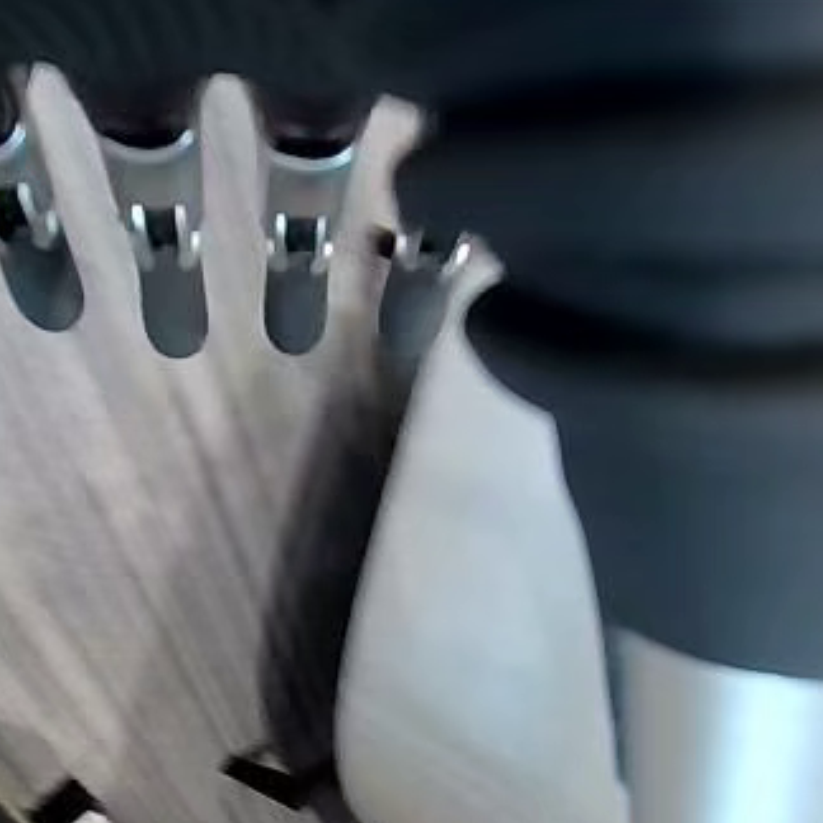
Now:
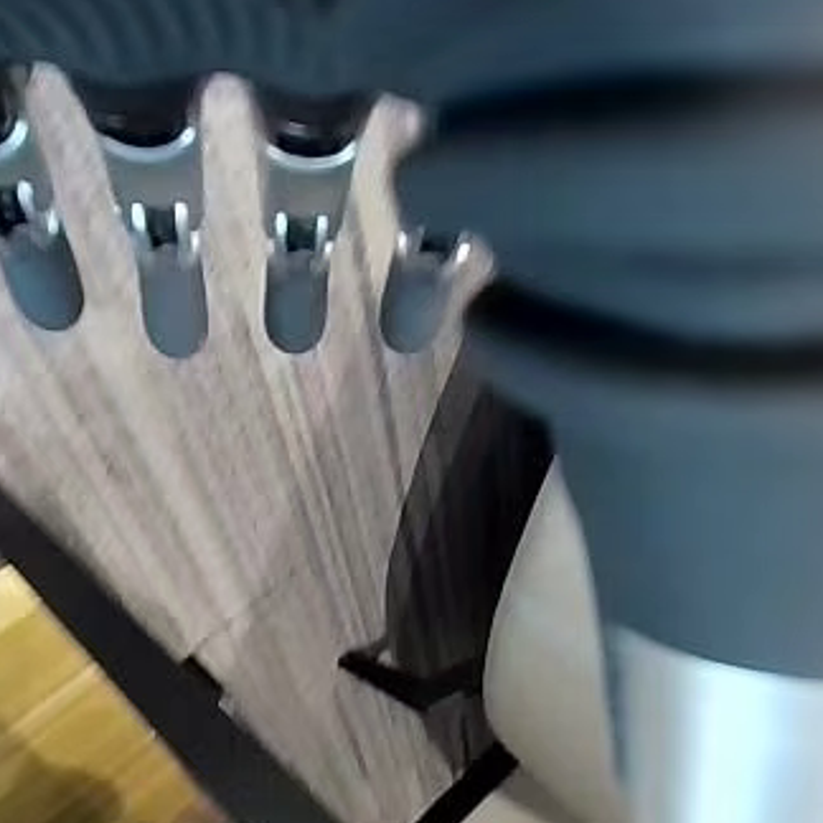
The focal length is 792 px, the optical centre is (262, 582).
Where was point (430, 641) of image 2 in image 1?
[314, 740]
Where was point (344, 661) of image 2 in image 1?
[224, 768]
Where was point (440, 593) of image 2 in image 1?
[313, 699]
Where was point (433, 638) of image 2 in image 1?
[316, 737]
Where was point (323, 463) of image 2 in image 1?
[179, 589]
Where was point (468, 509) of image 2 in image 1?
[327, 623]
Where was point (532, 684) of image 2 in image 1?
[372, 775]
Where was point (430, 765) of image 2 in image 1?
out of view
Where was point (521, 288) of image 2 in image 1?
on the gripper
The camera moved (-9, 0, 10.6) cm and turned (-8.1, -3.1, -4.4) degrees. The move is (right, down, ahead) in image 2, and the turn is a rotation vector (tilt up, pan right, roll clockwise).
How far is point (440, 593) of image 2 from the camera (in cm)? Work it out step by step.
In image 1: (313, 699)
Lens distortion: small
Corrected for the turn = (313, 699) rotated by (8.1, 3.1, 4.4) degrees = (351, 592)
Disparity in x = 351 - 440 = -89 px
Pixels from centre = 351 - 262 = 89 px
Depth = (focal length · move right - pixels from centre · move ahead) / disparity = (792 · (-9) - 89 · 10.6) / (-89) = (-7128 - 943.4) / (-89) = -8071.4 / (-89) = 90.7 cm
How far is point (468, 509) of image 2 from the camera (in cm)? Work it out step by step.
In image 1: (327, 623)
Lens distortion: small
Corrected for the turn = (327, 623) rotated by (8.1, 3.1, 4.4) degrees = (372, 517)
Disparity in x = 372 - 468 = -96 px
Pixels from centre = 372 - 262 = 110 px
Depth = (focal length · move right - pixels from centre · move ahead) / disparity = (792 · (-9) - 110 · 10.6) / (-96) = (-7128 - 1166) / (-96) = -8294 / (-96) = 86.4 cm
